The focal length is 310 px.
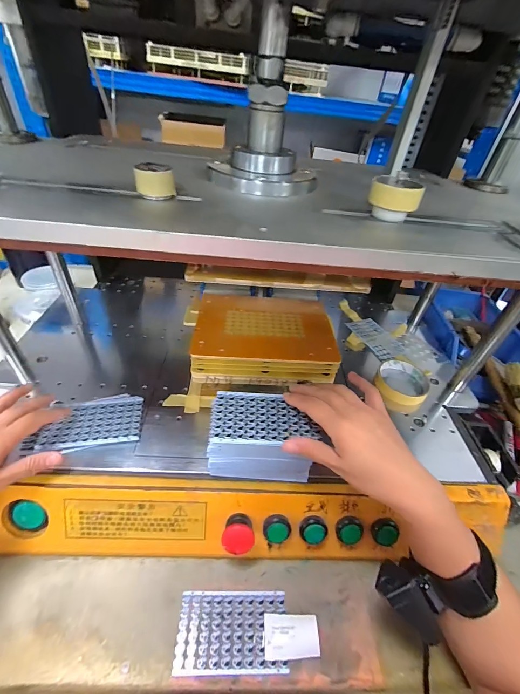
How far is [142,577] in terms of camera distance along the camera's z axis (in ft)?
1.146

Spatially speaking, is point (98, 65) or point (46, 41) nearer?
point (46, 41)

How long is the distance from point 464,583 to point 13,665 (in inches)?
16.64

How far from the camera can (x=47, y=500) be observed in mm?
340

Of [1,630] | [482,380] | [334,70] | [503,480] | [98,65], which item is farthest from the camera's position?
[334,70]

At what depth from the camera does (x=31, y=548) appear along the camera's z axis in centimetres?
34.6

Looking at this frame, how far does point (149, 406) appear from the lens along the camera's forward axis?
0.421m

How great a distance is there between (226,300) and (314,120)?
1427 millimetres

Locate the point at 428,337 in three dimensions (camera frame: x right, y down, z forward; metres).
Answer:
(0.348, -0.019, 0.630)

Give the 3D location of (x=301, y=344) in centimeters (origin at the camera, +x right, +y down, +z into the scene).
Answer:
(5.9, -0.4, 43.1)

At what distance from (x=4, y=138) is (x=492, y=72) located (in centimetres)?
68.9

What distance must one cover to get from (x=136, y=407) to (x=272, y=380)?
7.40 inches

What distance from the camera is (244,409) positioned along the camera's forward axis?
33.9cm

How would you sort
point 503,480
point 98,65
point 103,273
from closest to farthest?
point 503,480 < point 103,273 < point 98,65

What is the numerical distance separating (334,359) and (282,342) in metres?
0.074

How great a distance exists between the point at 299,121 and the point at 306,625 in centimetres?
179.0

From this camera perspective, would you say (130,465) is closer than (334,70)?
Yes

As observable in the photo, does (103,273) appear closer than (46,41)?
No

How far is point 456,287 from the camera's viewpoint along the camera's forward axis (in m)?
0.720

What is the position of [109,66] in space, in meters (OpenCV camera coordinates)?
(-0.608, -1.133, 1.231)

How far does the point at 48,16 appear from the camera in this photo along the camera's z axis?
0.426 metres

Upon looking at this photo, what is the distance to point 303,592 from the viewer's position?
354 mm

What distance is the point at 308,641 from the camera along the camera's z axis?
0.315 metres
